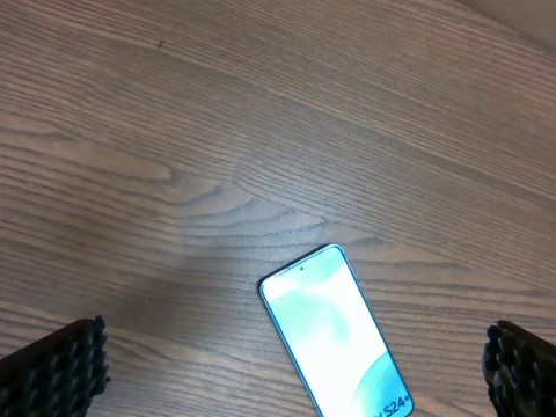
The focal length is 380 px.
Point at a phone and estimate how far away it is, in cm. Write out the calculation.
Pixel: (312, 295)
Endpoints: (295, 364), (377, 325)
Span in pixels = sqrt((377 - 295)^2 + (364 - 325)^2) = 91 px
Physical span: about 7.3 cm
Depth = focal length * physical span / span in pixels = 380 * 7.3 / 91 = 30.5 cm
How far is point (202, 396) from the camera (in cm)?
27.9
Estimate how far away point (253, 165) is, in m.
0.31
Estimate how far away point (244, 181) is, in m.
0.30
